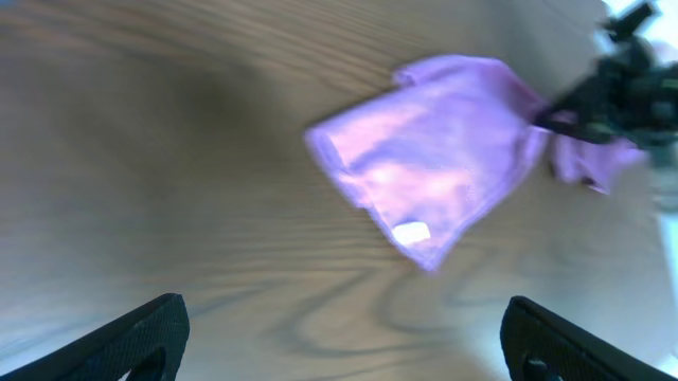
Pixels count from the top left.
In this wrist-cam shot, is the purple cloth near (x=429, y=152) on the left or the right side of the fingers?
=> right
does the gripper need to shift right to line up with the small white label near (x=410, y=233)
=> yes
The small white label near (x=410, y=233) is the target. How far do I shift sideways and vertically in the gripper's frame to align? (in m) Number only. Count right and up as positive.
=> (0.072, -0.124)
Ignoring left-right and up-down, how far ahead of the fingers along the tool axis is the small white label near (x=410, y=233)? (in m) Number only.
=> 0.232
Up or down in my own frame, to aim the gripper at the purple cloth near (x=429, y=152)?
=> down
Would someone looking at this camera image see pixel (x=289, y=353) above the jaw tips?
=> no
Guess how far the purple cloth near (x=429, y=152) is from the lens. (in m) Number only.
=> 0.385
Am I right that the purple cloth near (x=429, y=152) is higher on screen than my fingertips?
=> yes
